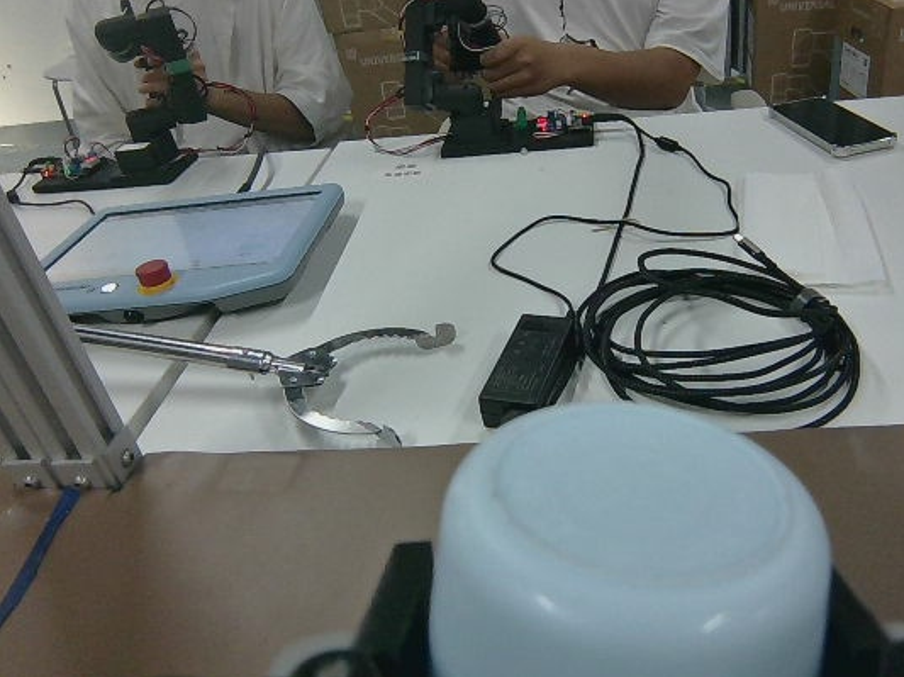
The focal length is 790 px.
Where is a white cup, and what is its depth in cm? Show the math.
Pixel: (630, 555)
Opposite edges: (436, 552), (828, 552)
Apparent span = 828 - 436 = 392 px
Real span ~ 5.8 cm
Depth = focal length * real span / apparent span = 790 * 5.8 / 392 = 11.7 cm
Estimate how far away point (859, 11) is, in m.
2.424
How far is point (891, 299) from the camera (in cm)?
65.7
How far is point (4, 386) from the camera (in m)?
0.411
